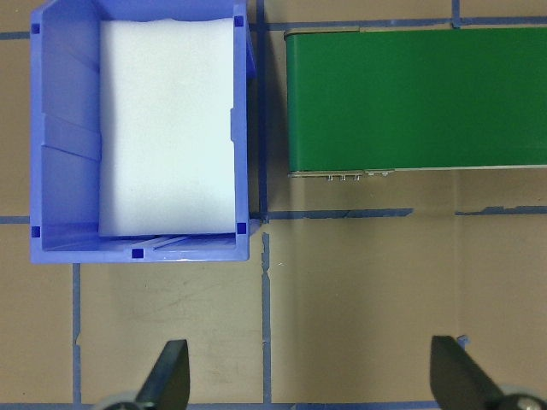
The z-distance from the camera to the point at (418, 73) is 42.5 cm.
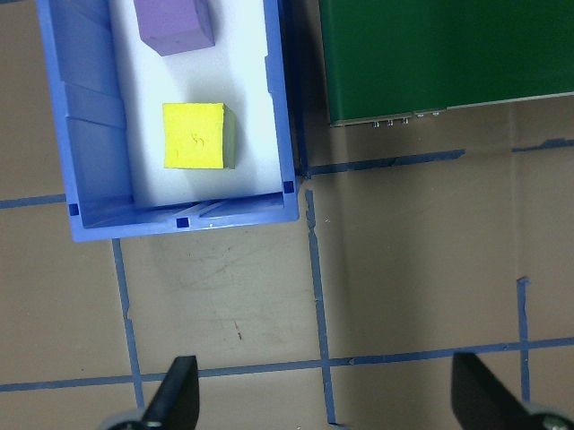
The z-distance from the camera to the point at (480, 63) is 39.9 cm.
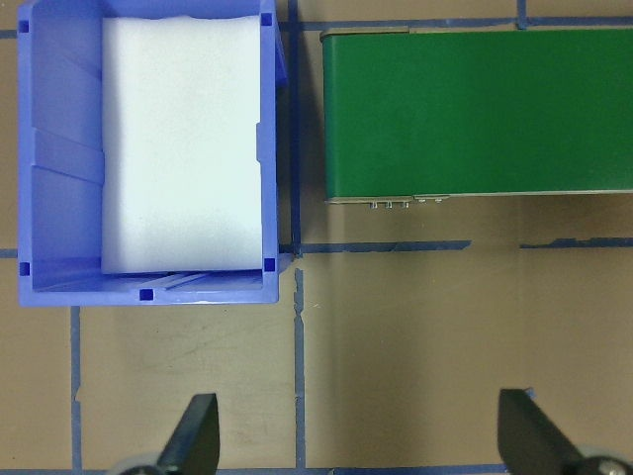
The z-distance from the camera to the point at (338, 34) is 42.0 cm.
